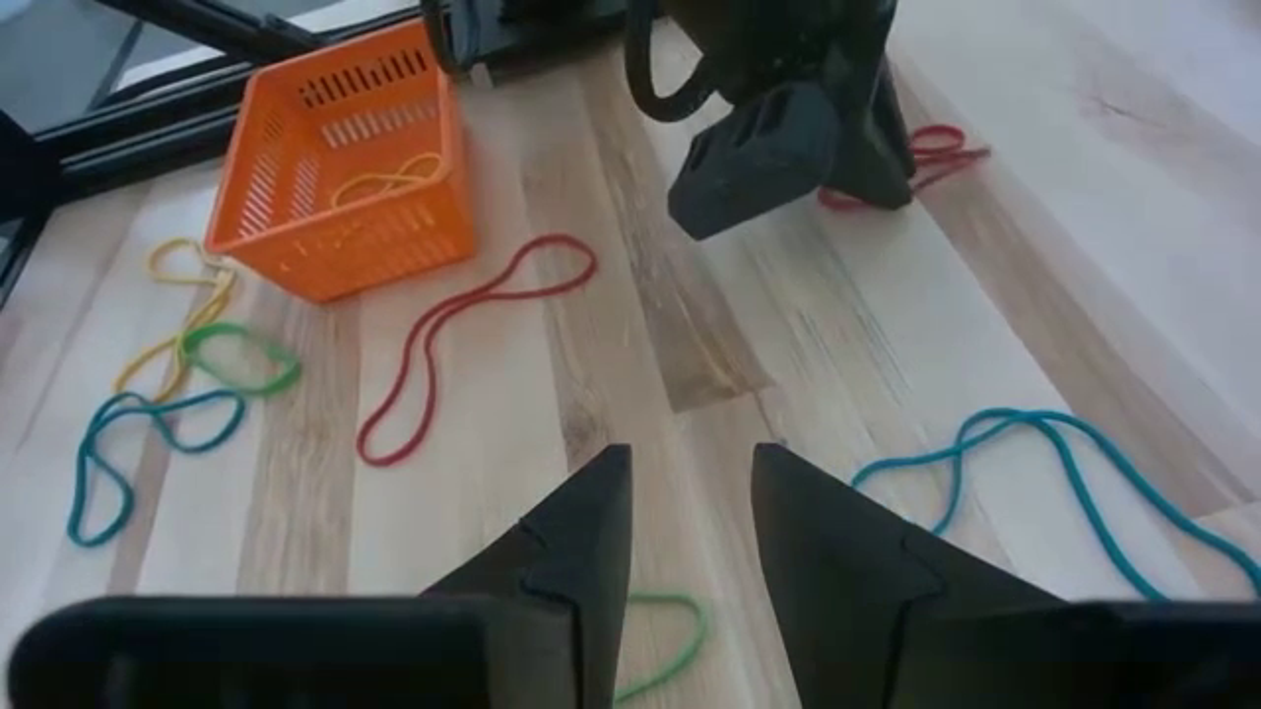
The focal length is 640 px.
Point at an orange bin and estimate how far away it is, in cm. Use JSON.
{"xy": [347, 121], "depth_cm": 37.9}
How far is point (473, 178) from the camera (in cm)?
35.6
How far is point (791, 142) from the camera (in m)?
0.19
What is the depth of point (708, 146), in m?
0.22
